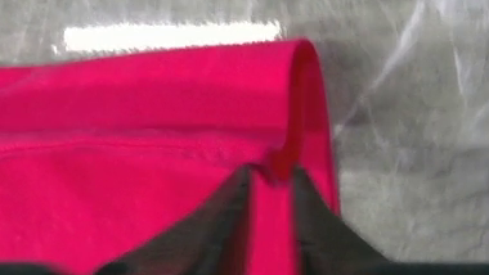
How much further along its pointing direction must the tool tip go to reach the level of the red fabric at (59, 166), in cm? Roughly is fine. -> 6
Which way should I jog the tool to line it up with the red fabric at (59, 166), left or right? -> left
